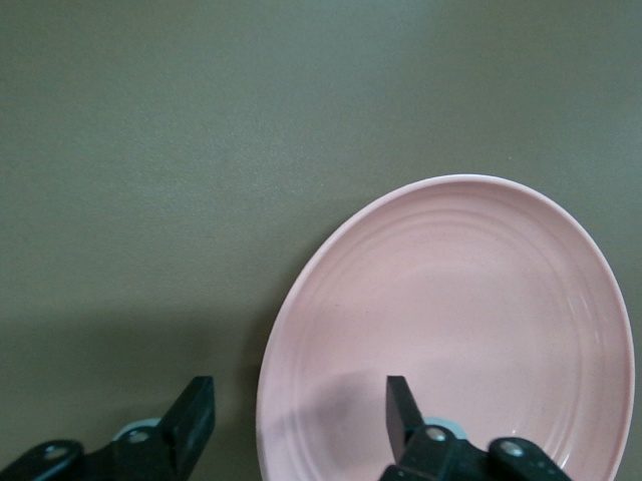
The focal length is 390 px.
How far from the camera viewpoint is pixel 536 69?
0.218 metres

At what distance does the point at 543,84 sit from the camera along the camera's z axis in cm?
21.9

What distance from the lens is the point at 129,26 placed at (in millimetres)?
159

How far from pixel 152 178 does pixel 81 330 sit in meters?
0.067

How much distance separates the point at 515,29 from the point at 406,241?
13.7 centimetres

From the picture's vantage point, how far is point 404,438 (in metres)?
0.117

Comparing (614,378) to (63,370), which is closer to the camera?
(63,370)

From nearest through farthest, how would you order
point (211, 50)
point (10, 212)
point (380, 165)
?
1. point (10, 212)
2. point (211, 50)
3. point (380, 165)

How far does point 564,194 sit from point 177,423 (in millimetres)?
228

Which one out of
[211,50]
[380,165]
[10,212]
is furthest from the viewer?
[380,165]

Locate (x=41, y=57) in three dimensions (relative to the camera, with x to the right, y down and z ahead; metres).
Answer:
(-0.110, -0.073, 0.150)

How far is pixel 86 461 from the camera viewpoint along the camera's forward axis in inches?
4.17

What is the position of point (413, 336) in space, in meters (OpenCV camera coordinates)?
(0.044, 0.045, 0.192)

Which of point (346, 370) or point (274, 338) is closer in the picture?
point (274, 338)

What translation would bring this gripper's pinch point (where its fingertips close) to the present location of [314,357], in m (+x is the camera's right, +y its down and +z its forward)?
(0.006, -0.011, 0.012)

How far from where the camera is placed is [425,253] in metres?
0.194

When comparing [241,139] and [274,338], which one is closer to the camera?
[274,338]

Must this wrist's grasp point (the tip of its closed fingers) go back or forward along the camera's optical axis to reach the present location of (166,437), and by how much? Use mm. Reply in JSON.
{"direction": "back", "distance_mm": 48}

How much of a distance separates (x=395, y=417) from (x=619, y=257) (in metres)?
0.194

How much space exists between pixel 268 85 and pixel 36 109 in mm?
92

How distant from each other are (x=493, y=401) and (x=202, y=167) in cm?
18.7

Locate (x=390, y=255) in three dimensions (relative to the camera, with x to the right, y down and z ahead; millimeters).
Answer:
(32, 5, 188)

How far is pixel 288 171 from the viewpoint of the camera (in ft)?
0.582

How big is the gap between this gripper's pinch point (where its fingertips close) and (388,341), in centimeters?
5.1

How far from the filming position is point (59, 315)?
0.495 ft

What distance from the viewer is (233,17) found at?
171 millimetres

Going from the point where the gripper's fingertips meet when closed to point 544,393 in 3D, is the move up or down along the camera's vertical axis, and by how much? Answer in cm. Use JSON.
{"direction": "down", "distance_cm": 2.0}
